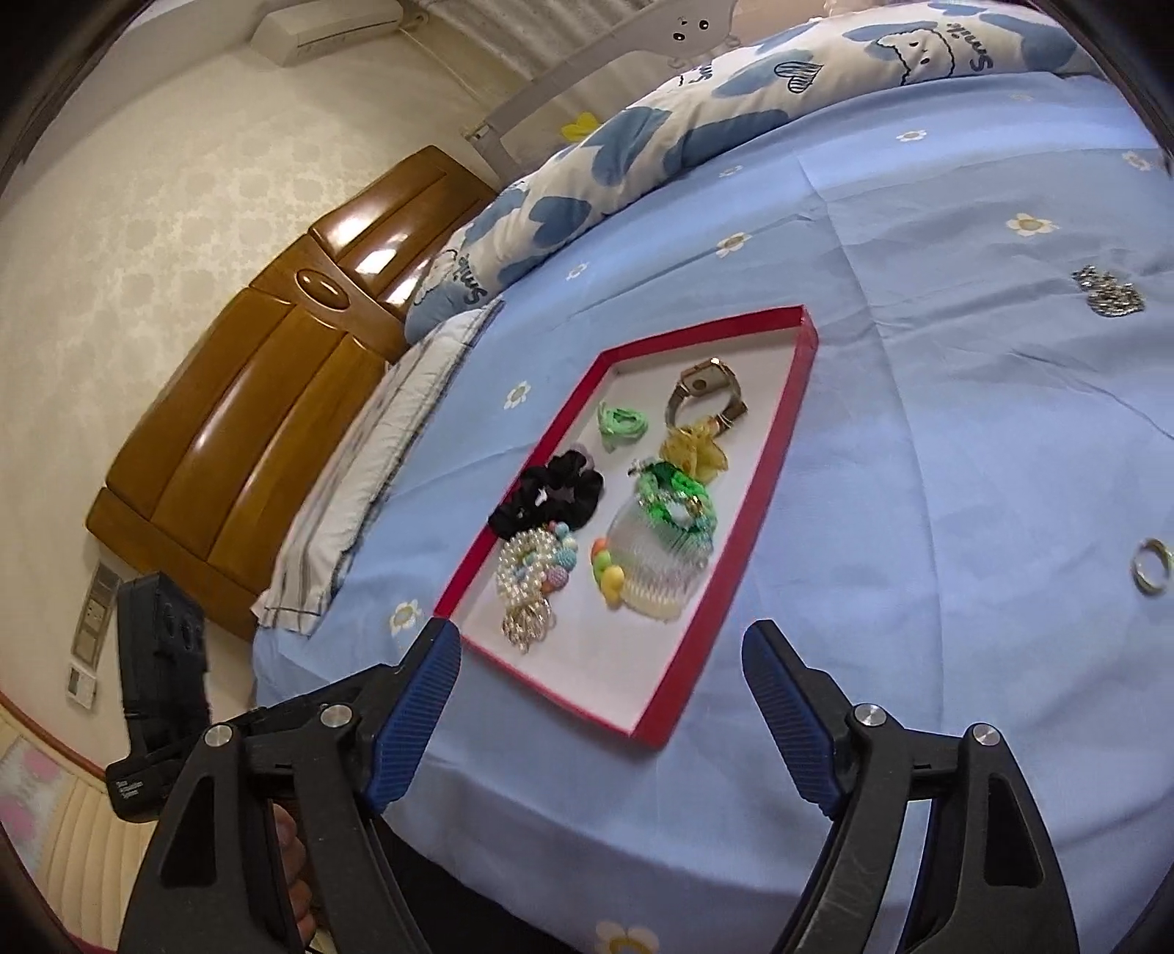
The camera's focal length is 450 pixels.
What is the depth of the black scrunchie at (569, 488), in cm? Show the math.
True span: about 9.1 cm
Opposite edges: (488, 524), (603, 478)
Apparent span = sqrt((603 - 488)^2 + (524 - 478)^2) = 124 px
Depth = focal length * true span / apparent span = 450 * 9.1 / 124 = 33.0 cm
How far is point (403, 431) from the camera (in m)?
0.73
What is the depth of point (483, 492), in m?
0.45
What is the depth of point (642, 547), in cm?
25.5
